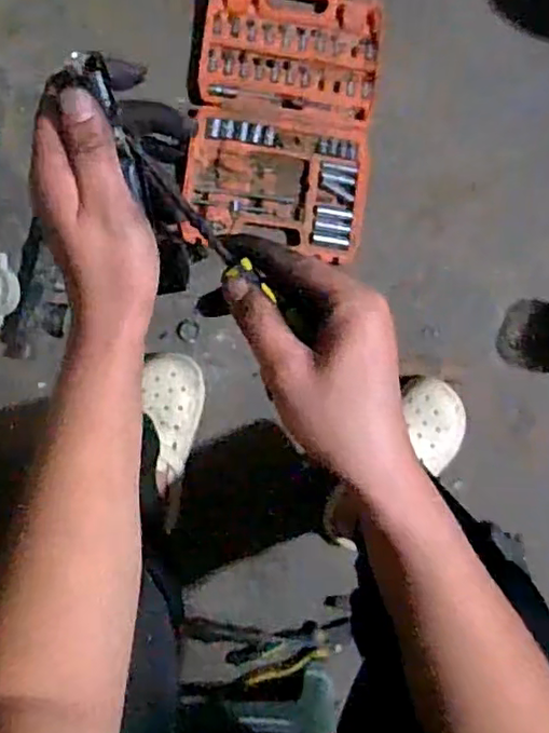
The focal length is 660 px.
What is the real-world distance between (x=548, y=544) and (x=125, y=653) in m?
0.77

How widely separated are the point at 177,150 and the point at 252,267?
2.109ft

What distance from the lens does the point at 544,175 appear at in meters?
0.99

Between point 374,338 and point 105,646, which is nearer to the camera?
point 374,338

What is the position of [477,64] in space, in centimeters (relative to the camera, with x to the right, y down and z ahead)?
(29.6, -44.0, 94.3)

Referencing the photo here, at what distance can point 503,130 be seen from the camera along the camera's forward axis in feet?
3.17

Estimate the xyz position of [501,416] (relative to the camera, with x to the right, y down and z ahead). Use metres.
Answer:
(0.338, 0.074, 0.970)

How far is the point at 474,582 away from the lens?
13.30 inches

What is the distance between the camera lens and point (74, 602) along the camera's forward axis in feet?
1.10

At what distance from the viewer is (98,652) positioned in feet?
1.14

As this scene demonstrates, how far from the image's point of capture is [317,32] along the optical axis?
94.0 centimetres

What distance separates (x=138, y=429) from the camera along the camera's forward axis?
366mm

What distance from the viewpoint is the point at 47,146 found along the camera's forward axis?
31.4cm

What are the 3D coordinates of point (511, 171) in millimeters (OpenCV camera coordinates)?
(359, -296, 980)

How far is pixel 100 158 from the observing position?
307mm

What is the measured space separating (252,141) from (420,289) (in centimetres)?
32.2

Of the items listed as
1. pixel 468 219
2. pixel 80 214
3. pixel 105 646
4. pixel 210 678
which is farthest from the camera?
pixel 468 219

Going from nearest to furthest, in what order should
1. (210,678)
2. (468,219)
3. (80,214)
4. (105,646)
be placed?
(80,214) < (105,646) < (210,678) < (468,219)

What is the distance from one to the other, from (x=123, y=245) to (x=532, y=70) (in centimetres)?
87.9

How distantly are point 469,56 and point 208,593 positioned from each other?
84.7 centimetres

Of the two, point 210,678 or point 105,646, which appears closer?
point 105,646

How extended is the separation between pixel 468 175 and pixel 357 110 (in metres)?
0.19

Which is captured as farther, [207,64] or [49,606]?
[207,64]
